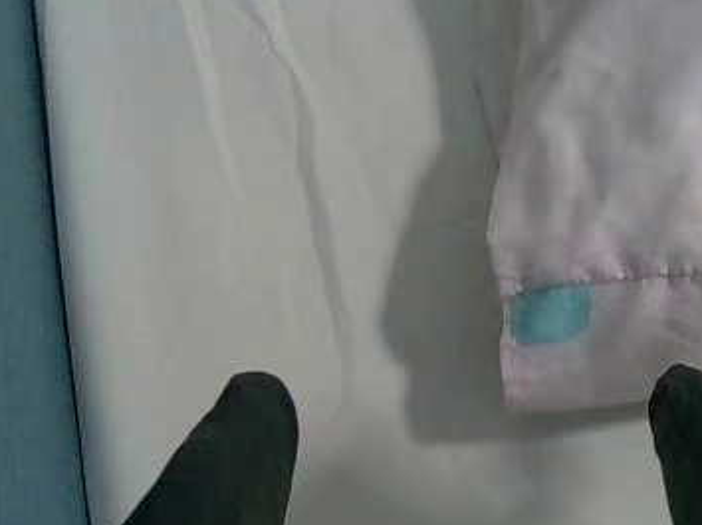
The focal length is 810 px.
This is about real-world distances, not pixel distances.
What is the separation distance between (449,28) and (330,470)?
264 mm

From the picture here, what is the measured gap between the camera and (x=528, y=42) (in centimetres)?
34.9

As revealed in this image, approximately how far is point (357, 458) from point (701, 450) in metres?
0.25

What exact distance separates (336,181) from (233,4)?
14.7cm

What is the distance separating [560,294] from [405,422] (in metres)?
0.10

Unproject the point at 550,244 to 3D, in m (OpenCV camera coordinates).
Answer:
(0.069, -0.006, 0.278)

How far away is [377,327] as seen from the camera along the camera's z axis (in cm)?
36.1

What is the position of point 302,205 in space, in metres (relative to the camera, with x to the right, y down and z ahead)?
(-0.023, -0.028, 0.403)

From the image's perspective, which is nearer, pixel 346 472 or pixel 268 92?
pixel 346 472

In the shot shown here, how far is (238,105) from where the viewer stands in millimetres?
442

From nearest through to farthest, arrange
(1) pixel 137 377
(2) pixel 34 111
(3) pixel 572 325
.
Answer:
(3) pixel 572 325, (1) pixel 137 377, (2) pixel 34 111

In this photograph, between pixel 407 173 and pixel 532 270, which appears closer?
pixel 532 270

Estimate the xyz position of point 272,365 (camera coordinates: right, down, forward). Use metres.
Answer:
(-0.034, 0.045, 0.356)

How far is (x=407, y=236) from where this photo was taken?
387 mm

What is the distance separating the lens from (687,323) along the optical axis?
10.49 inches

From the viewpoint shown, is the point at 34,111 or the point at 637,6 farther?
the point at 34,111

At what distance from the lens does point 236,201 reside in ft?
1.33

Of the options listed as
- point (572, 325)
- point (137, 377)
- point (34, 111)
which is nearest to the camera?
point (572, 325)

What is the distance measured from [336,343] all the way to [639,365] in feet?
0.45

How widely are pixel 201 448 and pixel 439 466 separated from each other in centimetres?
25.3

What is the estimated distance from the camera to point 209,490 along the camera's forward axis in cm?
7.7

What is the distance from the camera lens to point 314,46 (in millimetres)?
466

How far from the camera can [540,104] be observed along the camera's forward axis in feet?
1.00
